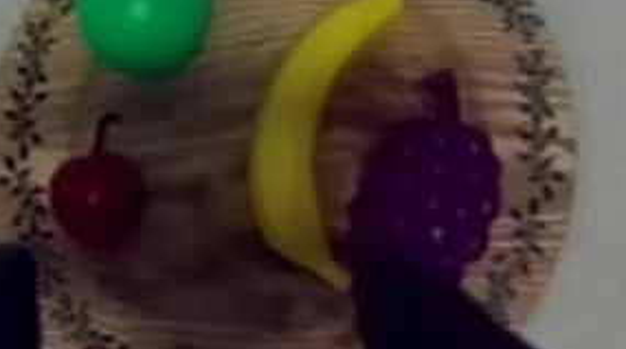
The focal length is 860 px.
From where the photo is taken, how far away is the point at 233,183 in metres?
0.434

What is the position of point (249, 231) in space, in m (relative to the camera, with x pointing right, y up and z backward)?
(-0.032, -0.029, -0.431)

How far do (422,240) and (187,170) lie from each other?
12.9 centimetres

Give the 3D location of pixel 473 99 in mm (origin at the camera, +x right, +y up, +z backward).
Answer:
(82, 37, -430)

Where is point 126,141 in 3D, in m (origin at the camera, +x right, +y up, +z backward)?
(-0.097, 0.017, -0.438)

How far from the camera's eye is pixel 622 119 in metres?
0.435

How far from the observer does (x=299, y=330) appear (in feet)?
1.391

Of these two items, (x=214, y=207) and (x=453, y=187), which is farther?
(x=214, y=207)

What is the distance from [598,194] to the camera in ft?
1.414

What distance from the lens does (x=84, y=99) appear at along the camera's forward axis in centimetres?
43.7

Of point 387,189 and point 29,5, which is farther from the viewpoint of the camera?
point 29,5

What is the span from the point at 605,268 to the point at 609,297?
15mm

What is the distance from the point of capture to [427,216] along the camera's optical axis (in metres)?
0.383

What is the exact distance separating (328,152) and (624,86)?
16.4cm

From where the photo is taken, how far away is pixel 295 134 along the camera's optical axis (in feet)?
1.320

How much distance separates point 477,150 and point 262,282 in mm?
126

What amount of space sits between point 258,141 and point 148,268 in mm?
90

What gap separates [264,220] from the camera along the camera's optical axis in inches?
16.04

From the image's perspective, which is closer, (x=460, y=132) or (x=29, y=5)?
(x=460, y=132)

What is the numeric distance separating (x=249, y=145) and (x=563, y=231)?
0.166m

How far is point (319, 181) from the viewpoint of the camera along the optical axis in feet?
1.413
